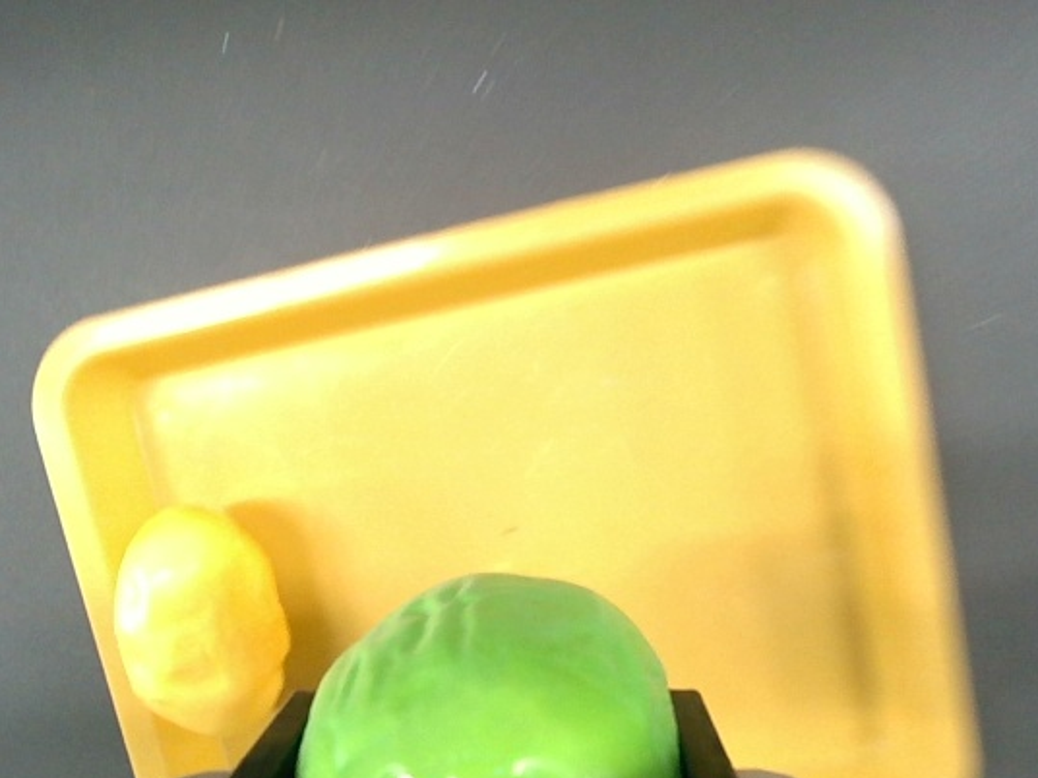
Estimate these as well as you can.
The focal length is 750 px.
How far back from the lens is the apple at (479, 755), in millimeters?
About 117 mm from the camera.
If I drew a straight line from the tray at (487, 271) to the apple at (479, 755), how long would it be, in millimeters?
It's about 205 mm.
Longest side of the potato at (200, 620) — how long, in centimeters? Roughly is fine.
8 cm end to end.
